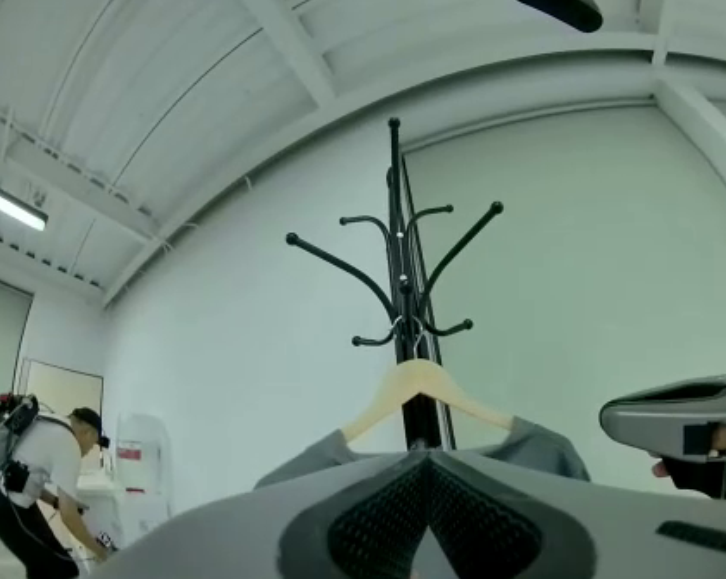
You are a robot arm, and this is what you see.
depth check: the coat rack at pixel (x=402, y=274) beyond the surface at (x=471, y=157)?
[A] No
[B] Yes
A
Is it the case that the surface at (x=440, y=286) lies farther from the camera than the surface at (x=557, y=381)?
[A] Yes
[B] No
A
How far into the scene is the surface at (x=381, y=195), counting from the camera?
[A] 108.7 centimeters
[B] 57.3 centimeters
A
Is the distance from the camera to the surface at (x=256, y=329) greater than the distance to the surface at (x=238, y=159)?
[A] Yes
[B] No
B
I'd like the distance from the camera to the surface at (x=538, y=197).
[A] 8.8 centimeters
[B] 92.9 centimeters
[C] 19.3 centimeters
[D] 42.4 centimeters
B
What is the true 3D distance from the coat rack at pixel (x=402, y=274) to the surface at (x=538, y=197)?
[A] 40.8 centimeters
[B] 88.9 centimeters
B
